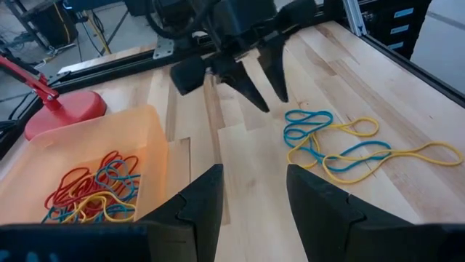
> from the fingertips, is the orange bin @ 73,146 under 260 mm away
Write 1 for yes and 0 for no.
0
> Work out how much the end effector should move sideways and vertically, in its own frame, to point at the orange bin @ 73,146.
257 mm to the left; 85 mm down
